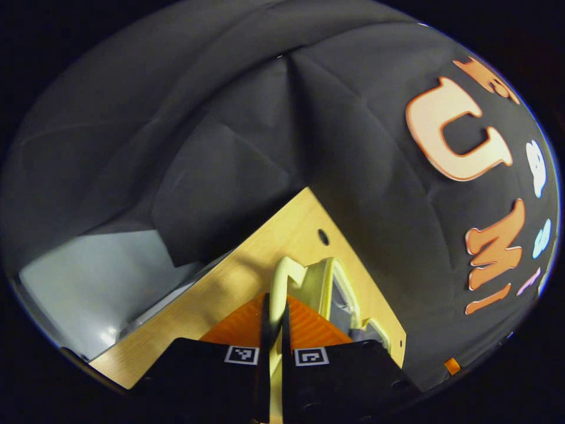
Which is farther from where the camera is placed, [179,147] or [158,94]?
[179,147]

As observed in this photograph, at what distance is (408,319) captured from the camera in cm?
67.5

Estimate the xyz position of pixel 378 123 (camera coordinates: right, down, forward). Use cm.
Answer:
(28.7, -29.8, 45.3)

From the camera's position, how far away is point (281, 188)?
711mm

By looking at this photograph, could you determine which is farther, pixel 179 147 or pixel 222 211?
pixel 222 211

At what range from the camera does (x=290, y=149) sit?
2.022 feet

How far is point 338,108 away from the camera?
478 mm

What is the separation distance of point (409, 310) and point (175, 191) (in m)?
1.28

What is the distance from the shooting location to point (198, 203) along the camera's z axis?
75.6cm

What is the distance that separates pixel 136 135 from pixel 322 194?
25.82 inches

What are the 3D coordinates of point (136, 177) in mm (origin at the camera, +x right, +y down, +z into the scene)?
(-567, -158, 562)

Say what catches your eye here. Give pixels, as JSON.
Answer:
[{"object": "suitcase", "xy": [313, 282]}]

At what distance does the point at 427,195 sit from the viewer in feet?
1.52

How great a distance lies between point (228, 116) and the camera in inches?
21.18

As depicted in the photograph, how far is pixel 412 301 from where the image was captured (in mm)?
627

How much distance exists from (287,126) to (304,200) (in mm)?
286

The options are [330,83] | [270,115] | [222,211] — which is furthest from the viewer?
[222,211]

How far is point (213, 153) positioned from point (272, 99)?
12.01 inches
